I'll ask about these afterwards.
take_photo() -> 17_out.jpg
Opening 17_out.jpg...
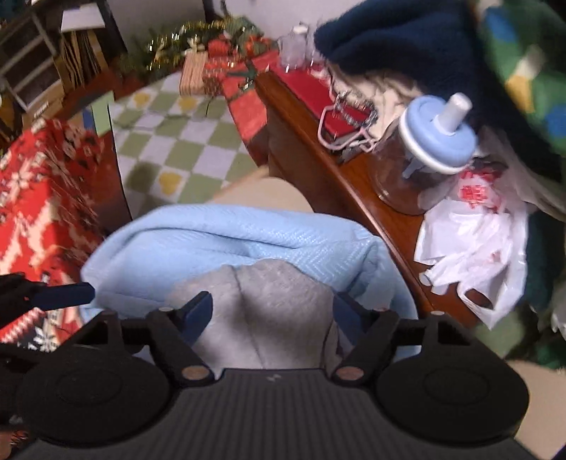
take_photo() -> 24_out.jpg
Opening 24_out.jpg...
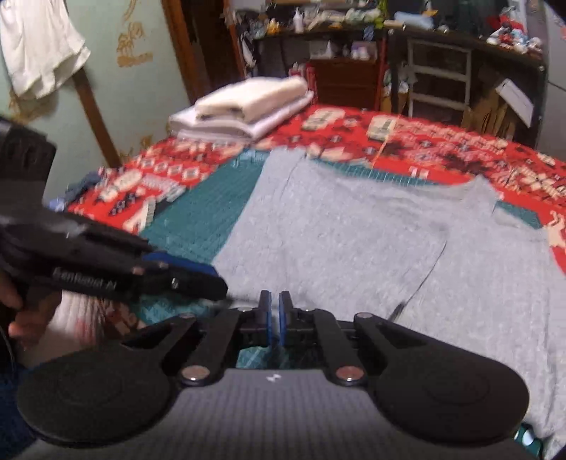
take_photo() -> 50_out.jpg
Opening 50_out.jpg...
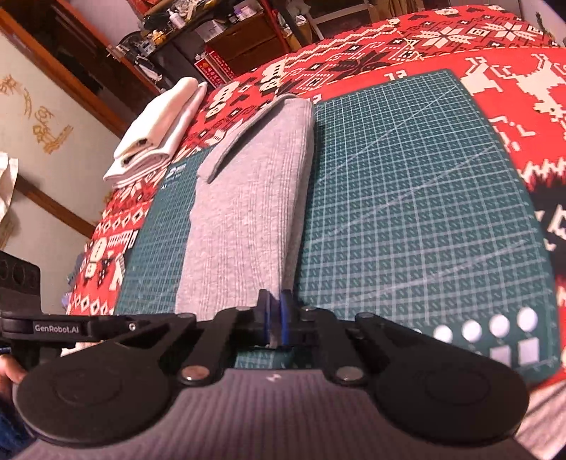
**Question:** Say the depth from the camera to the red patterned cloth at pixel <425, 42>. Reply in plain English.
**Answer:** That's 0.270 m.

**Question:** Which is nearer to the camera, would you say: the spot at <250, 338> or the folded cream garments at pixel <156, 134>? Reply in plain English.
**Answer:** The nearer one is the spot at <250, 338>.

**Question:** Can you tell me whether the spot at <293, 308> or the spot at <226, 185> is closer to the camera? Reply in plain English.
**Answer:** The spot at <293, 308>.

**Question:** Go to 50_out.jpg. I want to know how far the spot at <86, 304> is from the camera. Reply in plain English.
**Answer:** It's roughly 0.399 m from the lens.

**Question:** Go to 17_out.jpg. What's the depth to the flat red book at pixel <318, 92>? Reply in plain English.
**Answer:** 0.386 m, roughly.

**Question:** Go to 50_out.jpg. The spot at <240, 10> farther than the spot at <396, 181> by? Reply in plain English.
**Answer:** About 1.192 m further away.

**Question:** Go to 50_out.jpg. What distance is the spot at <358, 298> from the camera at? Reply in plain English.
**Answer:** Close to 0.169 m.

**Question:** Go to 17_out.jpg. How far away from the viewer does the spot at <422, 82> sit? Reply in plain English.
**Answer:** It's 0.249 m away.

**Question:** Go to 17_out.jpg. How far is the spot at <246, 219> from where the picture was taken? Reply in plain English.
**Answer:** 0.293 m, roughly.

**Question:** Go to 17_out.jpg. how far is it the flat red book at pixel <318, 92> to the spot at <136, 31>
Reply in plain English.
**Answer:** 1.534 m

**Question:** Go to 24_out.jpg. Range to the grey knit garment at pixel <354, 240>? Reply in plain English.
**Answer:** I'd estimate 0.228 m.

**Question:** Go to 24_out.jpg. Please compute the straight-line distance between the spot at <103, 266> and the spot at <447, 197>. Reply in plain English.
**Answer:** My estimate is 0.315 m.

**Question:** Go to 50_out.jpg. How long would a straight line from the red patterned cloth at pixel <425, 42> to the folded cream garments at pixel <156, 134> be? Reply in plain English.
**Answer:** roughly 0.509 m

